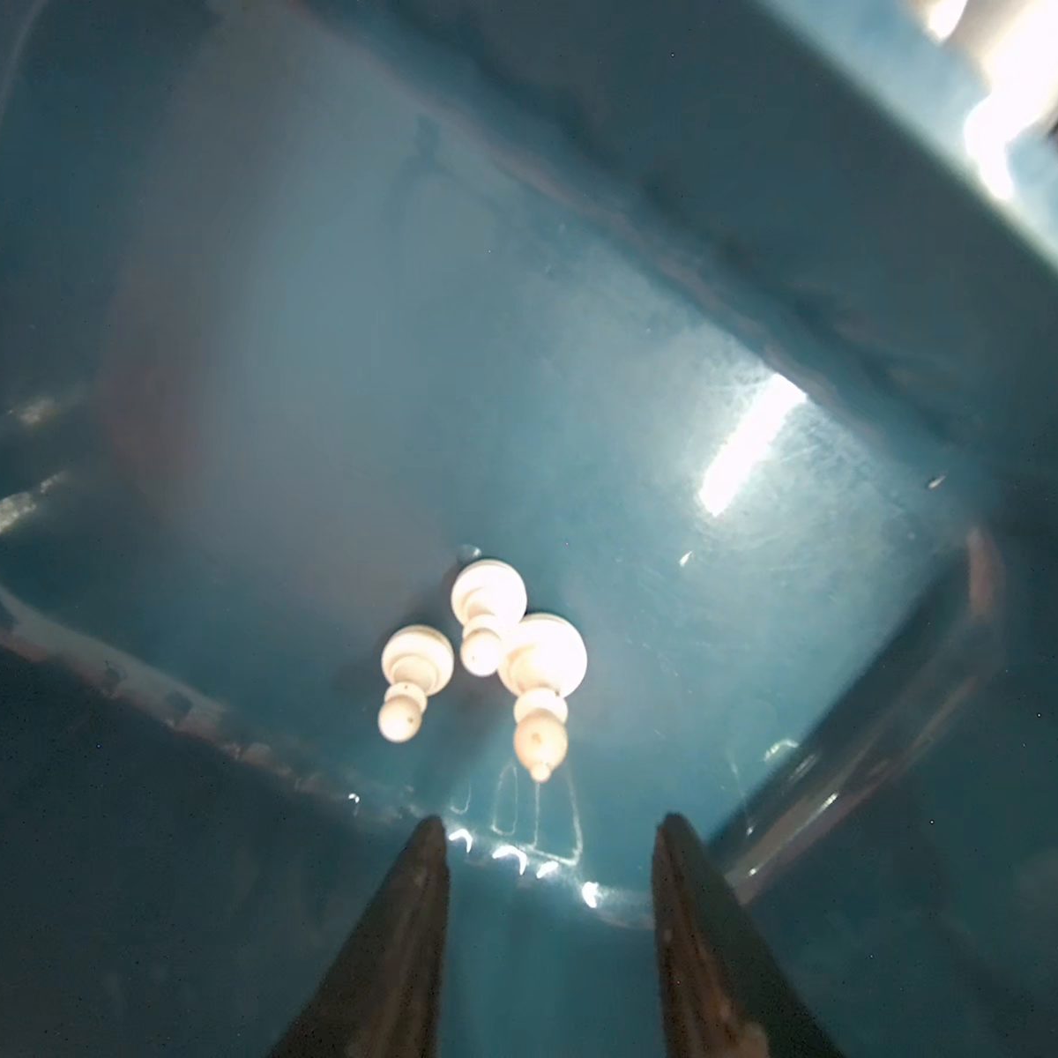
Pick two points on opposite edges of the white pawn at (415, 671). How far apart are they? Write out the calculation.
True size ≈ 2.3 cm
Edges: (413, 734), (418, 625)
Size in pixels = √((418 − 413)² + (734 − 625)²) = 109 px
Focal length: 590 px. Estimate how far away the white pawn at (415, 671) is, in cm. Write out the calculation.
Depth = focal length × true size ÷ size in pixels = 590 × 2.3 ÷ 109 = 12.4 cm
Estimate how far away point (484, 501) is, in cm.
12.3
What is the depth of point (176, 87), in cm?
9.6
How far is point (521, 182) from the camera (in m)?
0.100
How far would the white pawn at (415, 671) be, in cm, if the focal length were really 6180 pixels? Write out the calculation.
Depth = focal length × true size ÷ size in pixels = 6180 × 2.3 ÷ 109 = 130.4 cm
